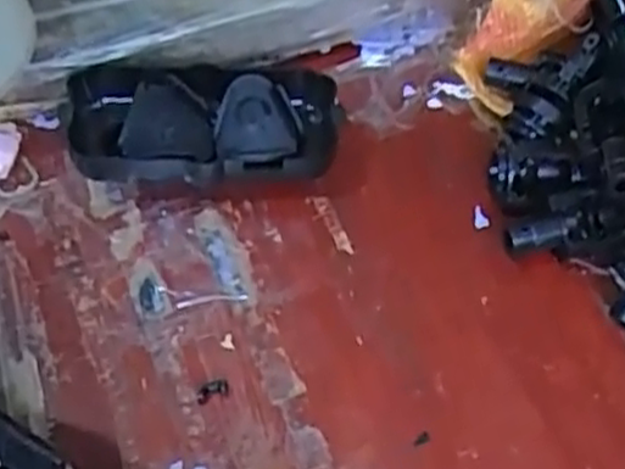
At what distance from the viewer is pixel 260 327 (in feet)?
1.113

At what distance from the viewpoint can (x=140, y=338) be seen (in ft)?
1.090

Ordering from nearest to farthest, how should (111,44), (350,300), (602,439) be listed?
1. (602,439)
2. (350,300)
3. (111,44)

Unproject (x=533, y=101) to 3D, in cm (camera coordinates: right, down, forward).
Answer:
(9.4, -5.7, 38.2)

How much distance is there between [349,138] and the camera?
15.78 inches

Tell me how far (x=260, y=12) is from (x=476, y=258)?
0.481 ft

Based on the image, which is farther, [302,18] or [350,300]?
[302,18]

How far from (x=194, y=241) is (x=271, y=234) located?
3.2cm

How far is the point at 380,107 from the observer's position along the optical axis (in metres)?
0.410

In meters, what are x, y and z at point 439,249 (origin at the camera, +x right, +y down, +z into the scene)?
(0.052, 0.006, 0.365)

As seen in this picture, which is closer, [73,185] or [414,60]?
[73,185]

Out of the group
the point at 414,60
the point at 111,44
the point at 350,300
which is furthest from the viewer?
the point at 414,60

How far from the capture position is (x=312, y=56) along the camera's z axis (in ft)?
1.400

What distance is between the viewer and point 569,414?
0.321 m

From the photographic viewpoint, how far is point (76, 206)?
0.368 m

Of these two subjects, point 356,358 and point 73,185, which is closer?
point 356,358

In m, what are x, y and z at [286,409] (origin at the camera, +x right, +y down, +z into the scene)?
(-0.009, 0.064, 0.319)

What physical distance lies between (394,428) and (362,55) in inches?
7.58

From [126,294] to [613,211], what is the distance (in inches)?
7.80

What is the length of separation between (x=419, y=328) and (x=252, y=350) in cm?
6.5

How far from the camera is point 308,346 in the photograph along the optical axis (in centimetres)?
33.4

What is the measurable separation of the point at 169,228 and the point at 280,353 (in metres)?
0.074

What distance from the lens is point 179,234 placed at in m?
0.362
